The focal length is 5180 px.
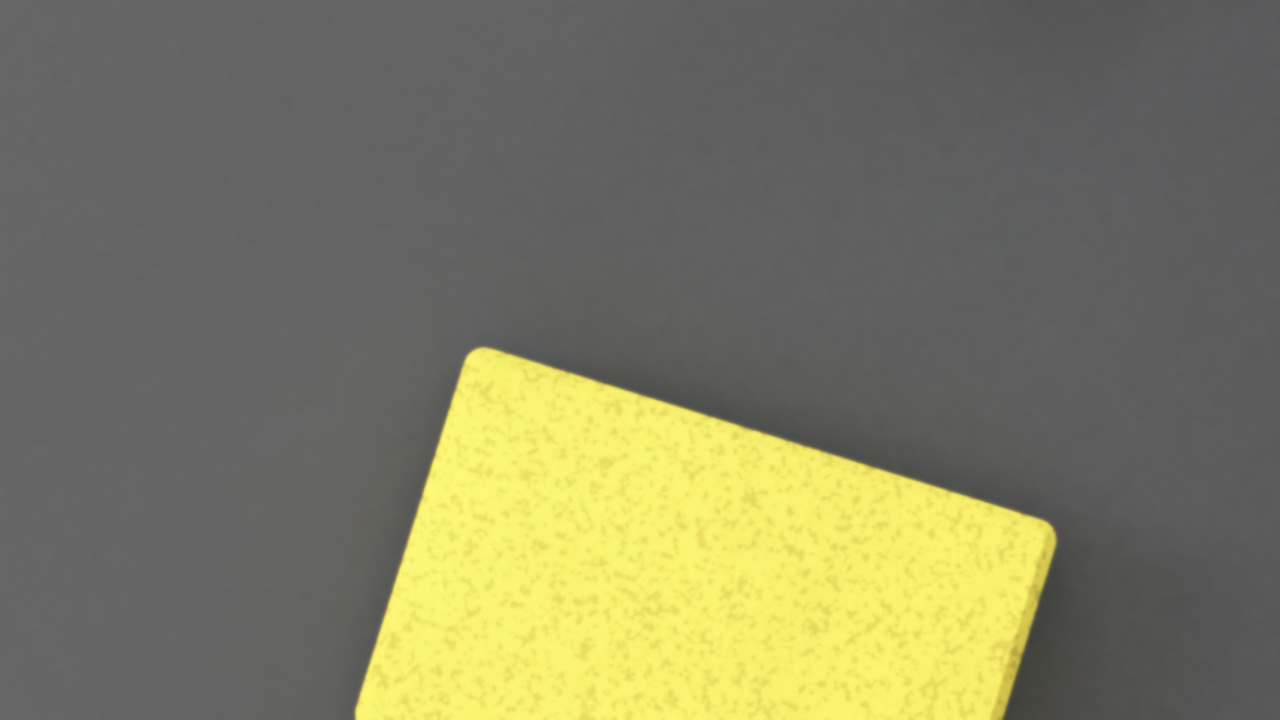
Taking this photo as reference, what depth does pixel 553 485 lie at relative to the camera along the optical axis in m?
0.814

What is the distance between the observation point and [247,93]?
844 mm

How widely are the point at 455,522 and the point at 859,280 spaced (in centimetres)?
8.1

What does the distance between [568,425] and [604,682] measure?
0.134 feet

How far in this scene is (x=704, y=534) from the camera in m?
0.814

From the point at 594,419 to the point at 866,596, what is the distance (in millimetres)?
51

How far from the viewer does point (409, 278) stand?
0.842 metres

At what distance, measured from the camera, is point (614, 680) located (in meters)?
0.813

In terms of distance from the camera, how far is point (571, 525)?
814 millimetres

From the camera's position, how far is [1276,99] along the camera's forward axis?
0.845 metres

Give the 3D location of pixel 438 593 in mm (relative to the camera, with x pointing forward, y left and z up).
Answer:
(813, 32, -37)

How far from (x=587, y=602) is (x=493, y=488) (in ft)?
0.076

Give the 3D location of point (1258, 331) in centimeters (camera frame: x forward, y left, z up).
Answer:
(84.3, -10.1, 0.5)

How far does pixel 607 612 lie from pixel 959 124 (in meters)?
0.102

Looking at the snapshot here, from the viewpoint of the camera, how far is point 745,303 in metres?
0.843

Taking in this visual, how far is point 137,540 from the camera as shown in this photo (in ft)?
2.756

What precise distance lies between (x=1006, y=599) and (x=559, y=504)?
72 millimetres

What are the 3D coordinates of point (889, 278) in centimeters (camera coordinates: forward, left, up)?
(84.3, -4.1, 1.3)
